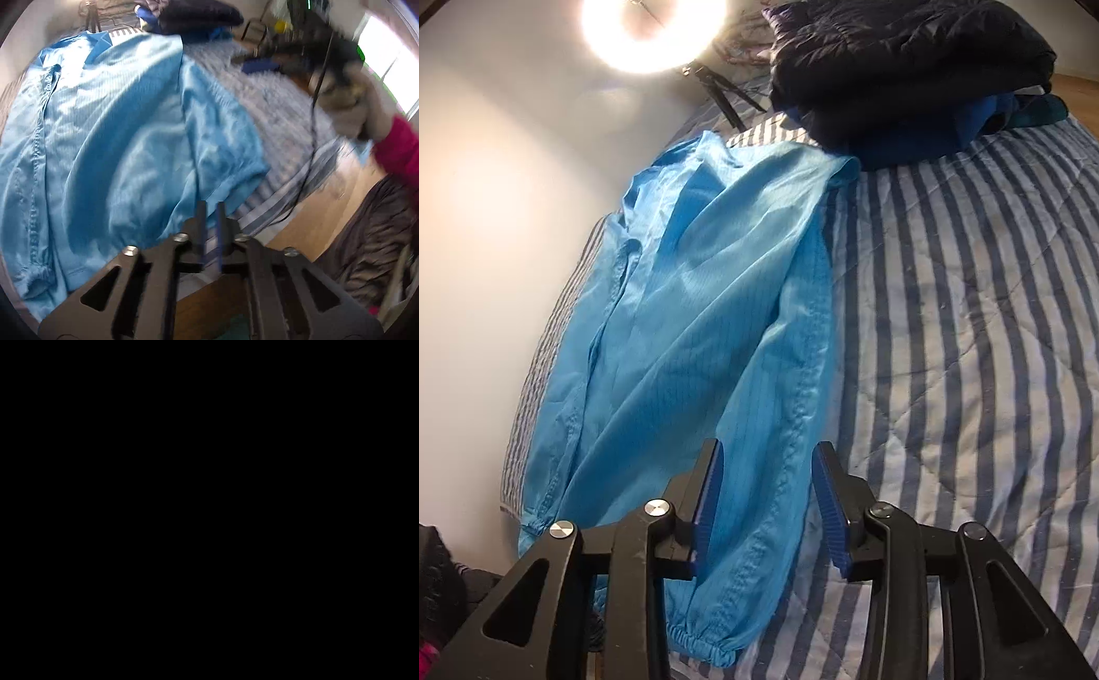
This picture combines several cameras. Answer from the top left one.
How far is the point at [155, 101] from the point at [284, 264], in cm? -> ~24.7 cm
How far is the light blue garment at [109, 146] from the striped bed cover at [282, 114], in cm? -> ~30.8 cm
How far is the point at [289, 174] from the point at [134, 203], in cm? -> ~21.3 cm
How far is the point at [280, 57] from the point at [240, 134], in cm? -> ~11.5 cm
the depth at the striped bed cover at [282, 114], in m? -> ~0.294 m
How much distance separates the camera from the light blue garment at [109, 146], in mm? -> ~172 mm
